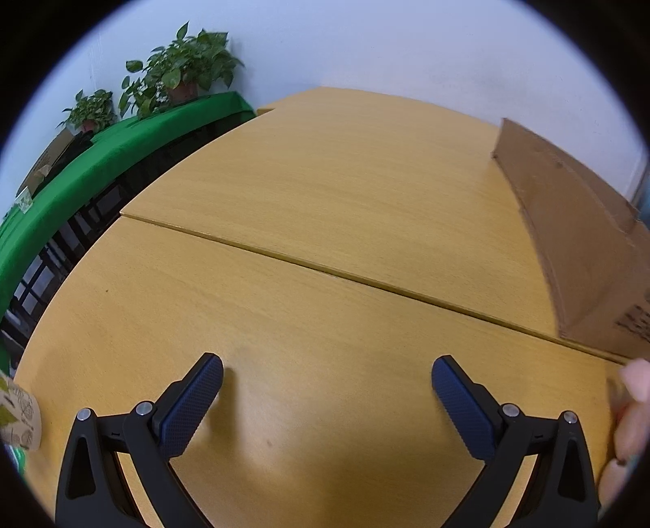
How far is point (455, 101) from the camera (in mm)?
560

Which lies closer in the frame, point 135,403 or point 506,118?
point 135,403

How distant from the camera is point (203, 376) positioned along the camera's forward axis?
85 mm

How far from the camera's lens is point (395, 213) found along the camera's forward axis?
185 mm

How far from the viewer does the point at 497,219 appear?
0.631ft

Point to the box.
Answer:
(576, 243)

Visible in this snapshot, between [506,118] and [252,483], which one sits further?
[506,118]

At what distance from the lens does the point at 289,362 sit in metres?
0.113

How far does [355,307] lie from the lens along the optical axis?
0.133 m

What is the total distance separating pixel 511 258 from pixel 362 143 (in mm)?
223

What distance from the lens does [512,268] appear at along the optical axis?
154 millimetres

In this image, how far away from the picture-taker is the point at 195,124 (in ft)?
2.199

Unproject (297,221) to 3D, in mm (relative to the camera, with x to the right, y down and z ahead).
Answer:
(-20, -42, 175)

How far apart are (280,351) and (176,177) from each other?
0.770 ft

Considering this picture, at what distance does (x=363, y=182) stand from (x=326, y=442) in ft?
0.668

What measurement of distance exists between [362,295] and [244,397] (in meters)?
0.082

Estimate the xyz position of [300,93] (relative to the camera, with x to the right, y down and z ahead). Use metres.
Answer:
(-0.074, -0.524, 0.554)

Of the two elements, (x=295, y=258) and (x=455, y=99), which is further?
(x=455, y=99)
